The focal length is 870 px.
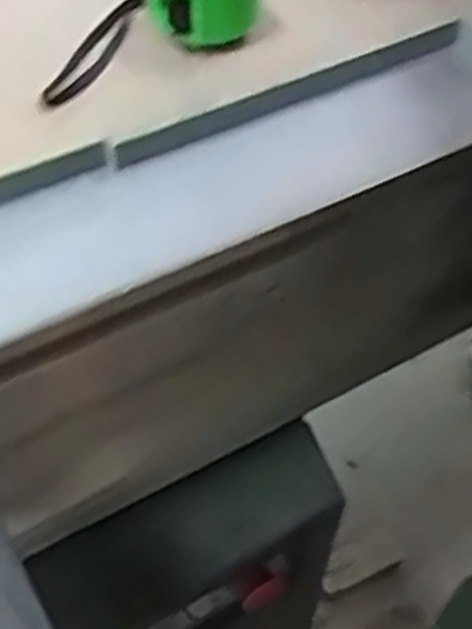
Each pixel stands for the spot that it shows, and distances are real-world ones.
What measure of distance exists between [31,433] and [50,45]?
0.33 meters

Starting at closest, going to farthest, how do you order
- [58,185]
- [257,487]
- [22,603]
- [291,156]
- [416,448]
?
[22,603] → [58,185] → [291,156] → [257,487] → [416,448]

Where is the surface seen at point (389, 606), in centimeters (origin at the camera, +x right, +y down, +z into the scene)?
(20.4, 39.1, 118.8)

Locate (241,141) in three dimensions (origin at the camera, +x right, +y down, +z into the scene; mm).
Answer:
(3, -101, 508)

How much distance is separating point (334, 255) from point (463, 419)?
937mm

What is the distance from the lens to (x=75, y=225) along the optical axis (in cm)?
46.9

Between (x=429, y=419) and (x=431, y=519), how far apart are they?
155mm

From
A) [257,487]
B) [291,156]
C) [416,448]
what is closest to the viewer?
[291,156]

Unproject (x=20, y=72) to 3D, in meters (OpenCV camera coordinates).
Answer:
(-0.167, -0.187, 0.661)

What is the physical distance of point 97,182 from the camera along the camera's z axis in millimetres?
470

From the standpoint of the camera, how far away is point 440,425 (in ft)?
4.50

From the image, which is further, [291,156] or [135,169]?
[291,156]

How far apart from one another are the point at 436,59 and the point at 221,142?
0.16m

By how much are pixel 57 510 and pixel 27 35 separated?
35.2 cm

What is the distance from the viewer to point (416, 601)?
1.21 m

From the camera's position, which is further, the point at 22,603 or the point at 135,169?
the point at 135,169

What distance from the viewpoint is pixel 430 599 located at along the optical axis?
3.990 feet

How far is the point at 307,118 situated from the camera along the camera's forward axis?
0.53 meters

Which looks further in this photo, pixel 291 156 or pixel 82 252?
pixel 291 156

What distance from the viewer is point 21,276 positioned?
461 millimetres

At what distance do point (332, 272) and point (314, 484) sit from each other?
0.624 ft

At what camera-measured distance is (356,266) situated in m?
0.55

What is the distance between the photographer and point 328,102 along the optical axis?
0.53 metres
